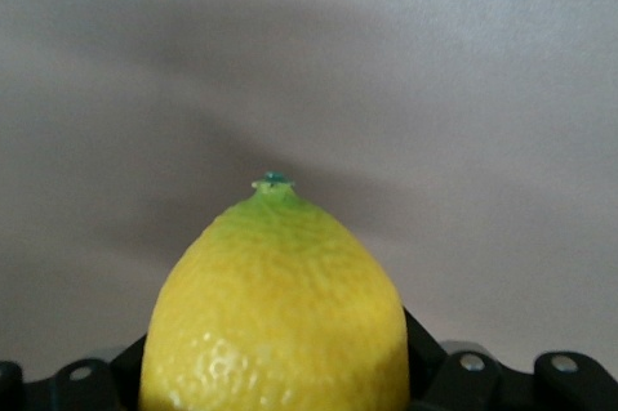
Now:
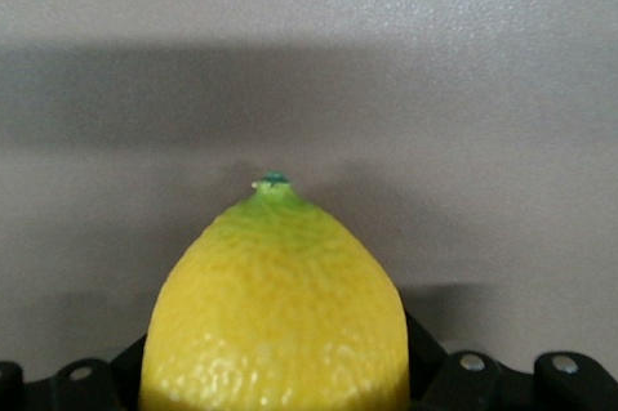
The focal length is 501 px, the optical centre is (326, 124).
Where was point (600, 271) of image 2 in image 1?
[559, 227]
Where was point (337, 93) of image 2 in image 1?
[437, 84]
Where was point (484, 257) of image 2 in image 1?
[494, 201]
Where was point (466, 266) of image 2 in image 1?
[481, 204]
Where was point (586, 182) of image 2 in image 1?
[566, 172]
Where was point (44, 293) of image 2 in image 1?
[228, 158]
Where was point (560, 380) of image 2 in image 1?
on the gripper
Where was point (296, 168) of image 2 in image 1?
[400, 121]
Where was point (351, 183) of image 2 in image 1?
[429, 138]
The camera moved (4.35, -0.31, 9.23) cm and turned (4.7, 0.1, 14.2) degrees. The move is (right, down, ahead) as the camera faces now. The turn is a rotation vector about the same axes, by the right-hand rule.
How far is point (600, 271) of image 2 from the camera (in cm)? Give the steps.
In image 1: (559, 227)
Lens distortion: small
With the camera's turn undone = (559, 227) rotated by (-4.7, -0.1, -14.2) degrees = (585, 208)
Parallax in y = 208 − 271 = -63 px
Pixels from centre = 208 − 124 = 84 px
Depth = (focal length × move down − pixels from centre × move ahead) / parallax = (501 × (-0.31) − 84 × 9.23) / (-63) = (-155.31 − 775.32) / (-63) = -930.63 / (-63) = 14.8 cm
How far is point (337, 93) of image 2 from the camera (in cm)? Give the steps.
In image 1: (437, 84)
Lens distortion: small
With the camera's turn undone = (437, 84) rotated by (-4.7, -0.1, -14.2) degrees = (427, 99)
Parallax in x = 427 − 337 = 90 px
Pixels from centre = 427 − 326 = 101 px
Depth = (focal length × move right − pixels from centre × move ahead) / parallax = (501 × 4.35 − 101 × 9.23) / 90 = (2179.35 − 932.23) / 90 = 1247.12 / 90 = 13.9 cm
